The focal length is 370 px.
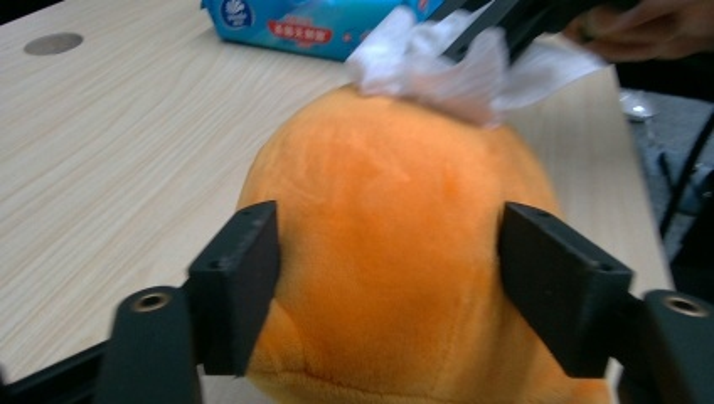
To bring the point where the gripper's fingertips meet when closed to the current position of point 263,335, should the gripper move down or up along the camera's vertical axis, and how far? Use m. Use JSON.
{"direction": "down", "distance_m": 0.025}

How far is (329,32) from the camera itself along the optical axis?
0.32 metres

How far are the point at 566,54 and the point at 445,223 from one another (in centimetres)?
9.2

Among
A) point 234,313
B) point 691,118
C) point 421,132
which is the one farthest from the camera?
point 691,118

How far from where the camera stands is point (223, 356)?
6.8cm

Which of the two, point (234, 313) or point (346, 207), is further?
point (346, 207)

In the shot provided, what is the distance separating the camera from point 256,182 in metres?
0.11

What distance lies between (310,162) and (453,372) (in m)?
0.06

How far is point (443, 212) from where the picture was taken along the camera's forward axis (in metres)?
0.09

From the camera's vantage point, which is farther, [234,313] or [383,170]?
[383,170]

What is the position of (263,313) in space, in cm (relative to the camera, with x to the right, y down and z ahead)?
(-2.1, 2.5, 8.1)

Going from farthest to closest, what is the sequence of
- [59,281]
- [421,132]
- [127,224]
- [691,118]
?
[691,118] → [127,224] → [59,281] → [421,132]

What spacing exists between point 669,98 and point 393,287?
193.9cm

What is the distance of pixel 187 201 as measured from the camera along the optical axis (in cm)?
22.0

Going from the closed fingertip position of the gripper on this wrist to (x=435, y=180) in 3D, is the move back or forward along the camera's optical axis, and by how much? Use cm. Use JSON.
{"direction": "back", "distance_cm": 2.2}

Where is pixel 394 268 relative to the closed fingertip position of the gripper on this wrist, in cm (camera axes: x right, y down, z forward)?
(-0.1, 0.8, -2.7)

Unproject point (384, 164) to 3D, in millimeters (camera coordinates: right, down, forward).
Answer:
(7, -10, 93)

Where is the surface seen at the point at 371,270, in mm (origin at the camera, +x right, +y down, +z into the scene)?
(3, 16, 87)

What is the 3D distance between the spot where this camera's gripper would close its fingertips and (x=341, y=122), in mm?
37

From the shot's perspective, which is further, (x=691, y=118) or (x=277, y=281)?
(x=691, y=118)

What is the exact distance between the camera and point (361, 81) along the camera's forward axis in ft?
0.40

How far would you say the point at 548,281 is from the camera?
0.08 meters

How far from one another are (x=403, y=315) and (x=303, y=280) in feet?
0.08

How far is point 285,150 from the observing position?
0.11m

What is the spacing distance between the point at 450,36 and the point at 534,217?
76mm

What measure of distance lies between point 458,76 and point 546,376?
91 mm

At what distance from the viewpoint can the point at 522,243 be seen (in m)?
0.09
